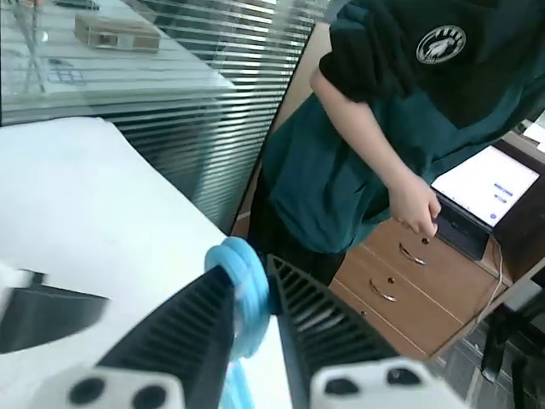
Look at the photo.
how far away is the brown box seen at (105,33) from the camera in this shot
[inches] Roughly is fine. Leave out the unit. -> 27
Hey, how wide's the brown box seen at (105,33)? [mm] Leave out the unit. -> 56
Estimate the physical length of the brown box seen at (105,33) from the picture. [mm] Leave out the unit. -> 159
